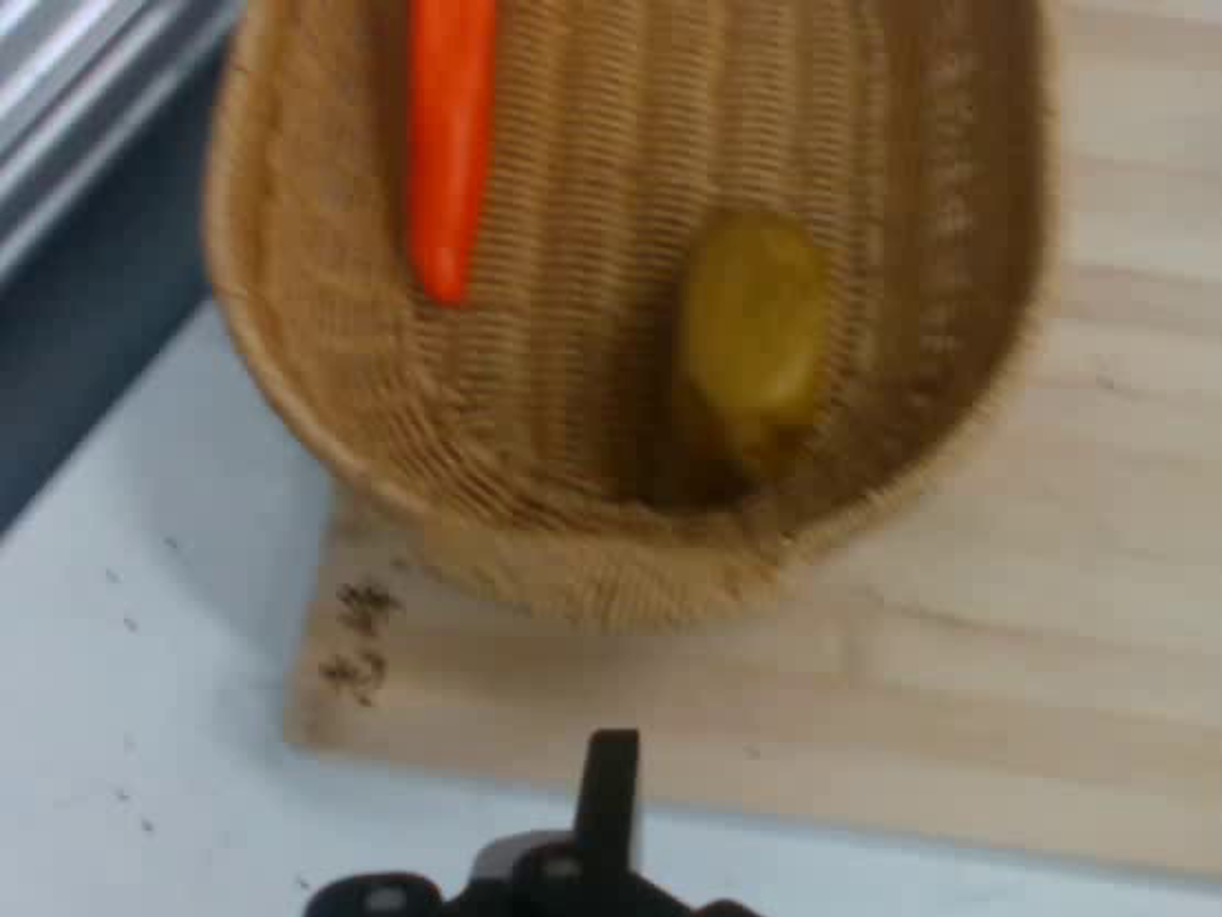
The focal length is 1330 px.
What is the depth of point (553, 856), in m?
0.13
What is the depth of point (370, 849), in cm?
40.8
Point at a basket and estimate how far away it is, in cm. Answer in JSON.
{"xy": [599, 564], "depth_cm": 35.4}
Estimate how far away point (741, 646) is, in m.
0.43
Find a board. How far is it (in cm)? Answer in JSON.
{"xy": [1105, 663], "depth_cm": 43.5}
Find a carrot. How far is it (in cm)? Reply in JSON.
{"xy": [451, 133], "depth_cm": 44.1}
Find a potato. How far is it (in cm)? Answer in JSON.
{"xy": [752, 330], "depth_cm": 41.4}
